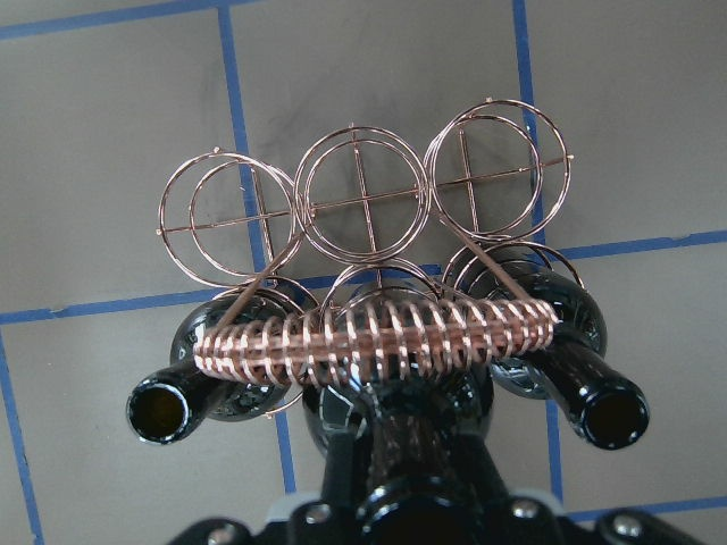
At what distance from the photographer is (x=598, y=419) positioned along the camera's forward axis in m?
0.196

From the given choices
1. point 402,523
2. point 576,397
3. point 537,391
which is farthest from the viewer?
point 537,391

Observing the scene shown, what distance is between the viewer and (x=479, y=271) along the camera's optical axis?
343 millimetres

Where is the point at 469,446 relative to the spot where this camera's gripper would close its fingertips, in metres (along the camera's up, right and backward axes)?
(0.010, 0.017, 0.013)

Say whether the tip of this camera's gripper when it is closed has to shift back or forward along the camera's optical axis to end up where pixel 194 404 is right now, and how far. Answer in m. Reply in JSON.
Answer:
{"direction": "forward", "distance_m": 0.045}

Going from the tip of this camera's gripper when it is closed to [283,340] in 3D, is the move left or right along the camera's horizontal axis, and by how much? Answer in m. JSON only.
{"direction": "left", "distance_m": 0.032}

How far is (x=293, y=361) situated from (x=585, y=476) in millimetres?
430

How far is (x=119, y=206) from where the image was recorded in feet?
1.466

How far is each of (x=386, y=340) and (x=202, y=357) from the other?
1.91 inches

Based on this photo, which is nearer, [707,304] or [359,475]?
[359,475]

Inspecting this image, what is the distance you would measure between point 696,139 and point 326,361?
428 millimetres

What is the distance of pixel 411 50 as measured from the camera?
42.4cm

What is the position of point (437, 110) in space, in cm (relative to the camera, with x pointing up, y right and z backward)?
(13.0, 5.5, -42.9)

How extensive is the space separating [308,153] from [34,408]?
0.353 metres

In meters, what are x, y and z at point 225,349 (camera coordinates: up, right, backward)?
(-0.020, -0.037, -0.133)

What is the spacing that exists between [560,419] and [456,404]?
333 millimetres

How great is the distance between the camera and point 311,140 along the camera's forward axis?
43.5 centimetres

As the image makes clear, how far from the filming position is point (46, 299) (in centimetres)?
45.9

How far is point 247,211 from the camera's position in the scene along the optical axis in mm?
444

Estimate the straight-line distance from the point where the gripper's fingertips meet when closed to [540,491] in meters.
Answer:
0.368

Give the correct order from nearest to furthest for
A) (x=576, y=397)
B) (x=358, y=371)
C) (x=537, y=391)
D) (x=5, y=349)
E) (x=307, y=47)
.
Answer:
(x=358, y=371) → (x=576, y=397) → (x=537, y=391) → (x=307, y=47) → (x=5, y=349)

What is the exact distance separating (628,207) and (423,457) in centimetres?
38.3

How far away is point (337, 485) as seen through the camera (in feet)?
0.418

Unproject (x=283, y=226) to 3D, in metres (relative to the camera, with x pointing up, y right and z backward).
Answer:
(0.036, -0.074, -0.445)

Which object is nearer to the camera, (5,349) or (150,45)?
(150,45)

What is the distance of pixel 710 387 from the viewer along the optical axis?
1.487ft
